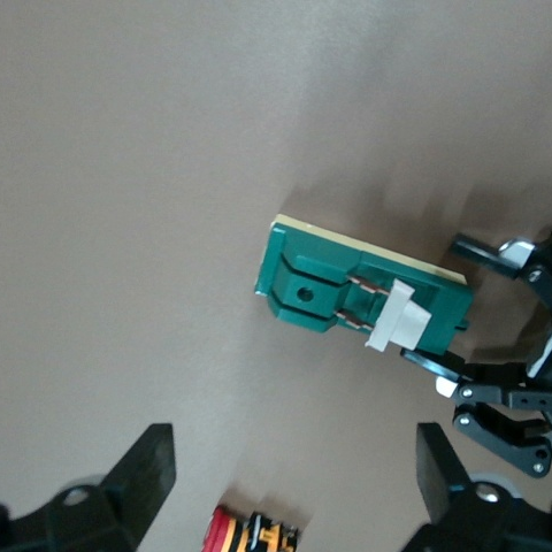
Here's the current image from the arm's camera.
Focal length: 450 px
- If I wanted my jaws lined up with the switch, how far would I slide sideways?
(A) right by 0.026 m
(B) left by 0.026 m
- A
- How far in front of the end effector tip, along its axis, is the switch?
(A) 0.086 m
(B) 0.122 m
- A
- Relative to the claw's center line in the wrist camera, how far up or down is the switch?
(A) down by 0.041 m
(B) up by 0.041 m
- B
